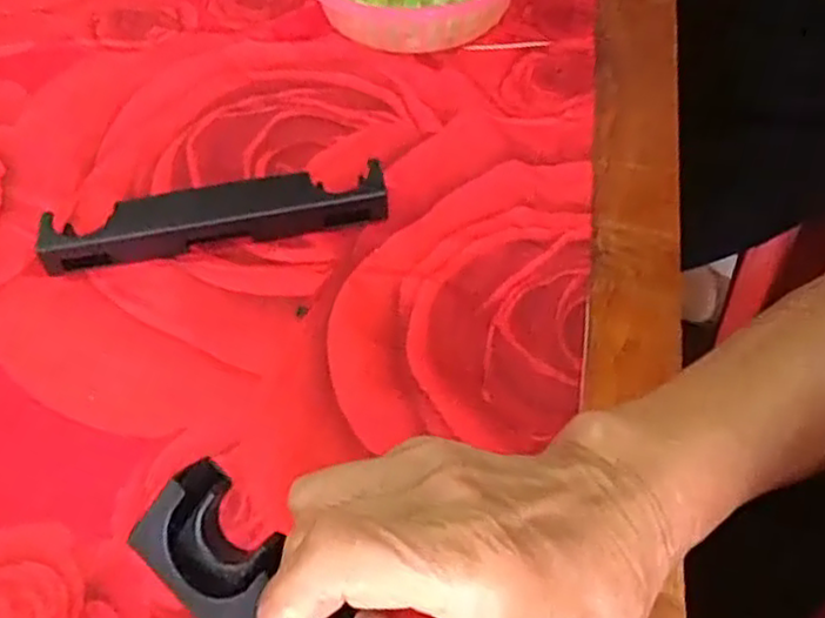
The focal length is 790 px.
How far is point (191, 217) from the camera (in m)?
0.442
